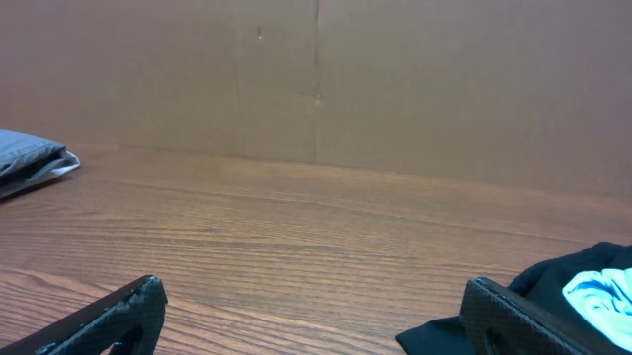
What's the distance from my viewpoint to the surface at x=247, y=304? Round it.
approx. 32 centimeters
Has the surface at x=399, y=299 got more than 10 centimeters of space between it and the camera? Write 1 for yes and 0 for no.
1
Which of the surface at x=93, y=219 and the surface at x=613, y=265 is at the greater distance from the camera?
the surface at x=93, y=219
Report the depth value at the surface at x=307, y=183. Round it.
approx. 57 centimeters
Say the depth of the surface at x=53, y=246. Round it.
approx. 39 centimeters
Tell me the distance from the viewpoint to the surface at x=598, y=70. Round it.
approx. 48 centimeters
